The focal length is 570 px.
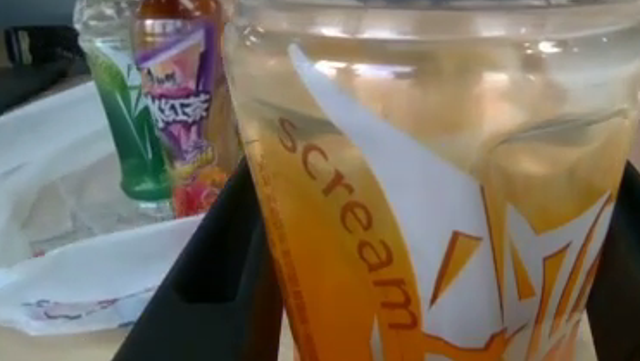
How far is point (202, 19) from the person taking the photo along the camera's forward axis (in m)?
0.36

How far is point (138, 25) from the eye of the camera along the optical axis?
0.37 meters

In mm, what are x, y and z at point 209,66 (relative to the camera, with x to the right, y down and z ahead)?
(-69, -73, 371)

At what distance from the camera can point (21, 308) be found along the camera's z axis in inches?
14.36

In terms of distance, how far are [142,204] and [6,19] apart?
43.7cm

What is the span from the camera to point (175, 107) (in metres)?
0.38

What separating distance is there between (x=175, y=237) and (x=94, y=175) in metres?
0.23

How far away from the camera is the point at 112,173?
56.1 centimetres

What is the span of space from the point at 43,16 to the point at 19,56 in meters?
0.21

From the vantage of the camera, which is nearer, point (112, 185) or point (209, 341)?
point (209, 341)

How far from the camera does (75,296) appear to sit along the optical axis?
36.8cm

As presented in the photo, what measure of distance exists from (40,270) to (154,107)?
0.12 meters

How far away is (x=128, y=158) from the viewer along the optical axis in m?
0.47

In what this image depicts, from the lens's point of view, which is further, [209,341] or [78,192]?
[78,192]

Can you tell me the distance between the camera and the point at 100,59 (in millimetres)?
430

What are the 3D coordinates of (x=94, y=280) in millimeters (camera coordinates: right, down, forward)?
(-136, 61, 369)

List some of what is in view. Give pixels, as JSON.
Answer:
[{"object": "bottle", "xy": [440, 102]}]
